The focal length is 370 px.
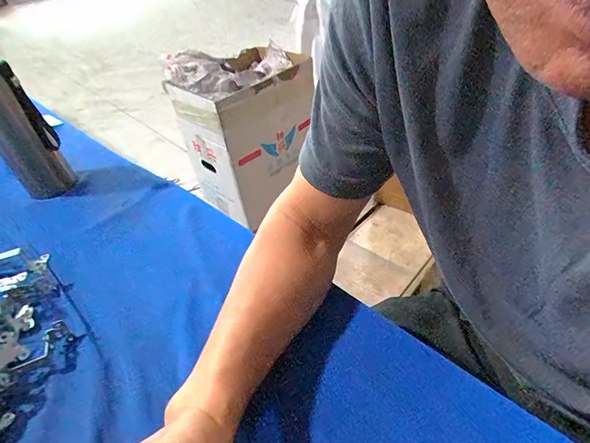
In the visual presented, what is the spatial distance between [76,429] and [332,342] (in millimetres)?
252

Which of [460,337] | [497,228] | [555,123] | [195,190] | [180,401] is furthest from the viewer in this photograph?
[195,190]

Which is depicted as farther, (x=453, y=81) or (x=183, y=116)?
(x=183, y=116)

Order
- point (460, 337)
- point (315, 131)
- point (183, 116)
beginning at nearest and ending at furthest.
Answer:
1. point (315, 131)
2. point (460, 337)
3. point (183, 116)

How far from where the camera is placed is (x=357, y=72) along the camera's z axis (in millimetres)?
269

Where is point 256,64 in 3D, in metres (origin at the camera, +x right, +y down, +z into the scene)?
(-0.134, -0.540, 1.267)

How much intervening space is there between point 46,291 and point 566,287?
0.505 meters

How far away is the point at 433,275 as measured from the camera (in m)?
1.136

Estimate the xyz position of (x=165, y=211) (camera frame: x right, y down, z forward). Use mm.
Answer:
(-209, -16, 597)

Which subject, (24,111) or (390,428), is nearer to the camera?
(390,428)

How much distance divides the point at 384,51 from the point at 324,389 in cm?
28.5

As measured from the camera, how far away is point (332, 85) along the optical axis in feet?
0.963

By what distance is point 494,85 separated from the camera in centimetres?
21.0

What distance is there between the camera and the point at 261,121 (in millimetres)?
1098

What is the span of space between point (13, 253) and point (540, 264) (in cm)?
54.3

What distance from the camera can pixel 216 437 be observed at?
0.800 feet

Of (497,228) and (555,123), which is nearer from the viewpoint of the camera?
(555,123)

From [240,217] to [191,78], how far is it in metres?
0.493

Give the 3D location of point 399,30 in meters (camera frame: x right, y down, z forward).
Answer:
(0.065, -0.119, 0.230)

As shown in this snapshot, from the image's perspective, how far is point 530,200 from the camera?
0.219 m

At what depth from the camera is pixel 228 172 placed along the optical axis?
1200 millimetres

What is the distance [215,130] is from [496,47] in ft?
3.208

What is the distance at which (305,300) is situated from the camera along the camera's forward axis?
14.27 inches
